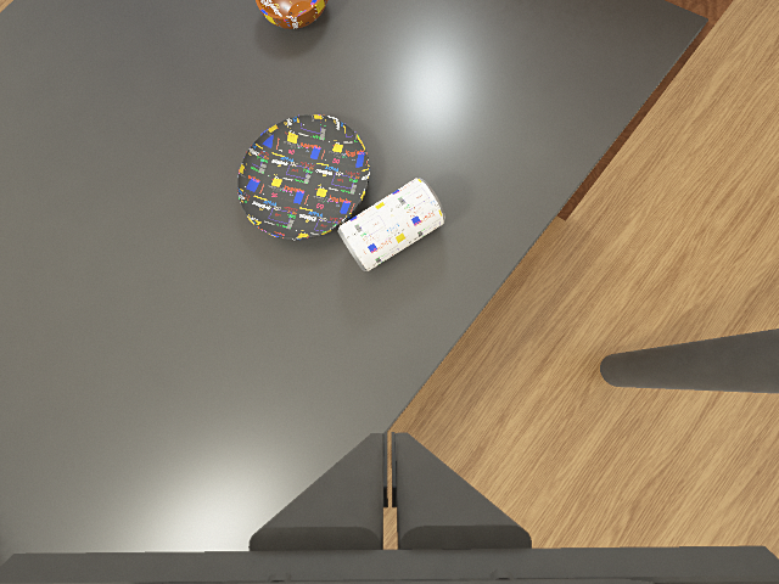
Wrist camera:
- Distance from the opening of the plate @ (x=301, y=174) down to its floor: 2 cm
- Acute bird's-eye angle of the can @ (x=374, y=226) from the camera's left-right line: 31 degrees
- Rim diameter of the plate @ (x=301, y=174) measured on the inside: 19 cm
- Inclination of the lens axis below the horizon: 75 degrees
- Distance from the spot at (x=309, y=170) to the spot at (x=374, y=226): 17 cm
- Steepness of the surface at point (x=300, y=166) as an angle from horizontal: 0 degrees
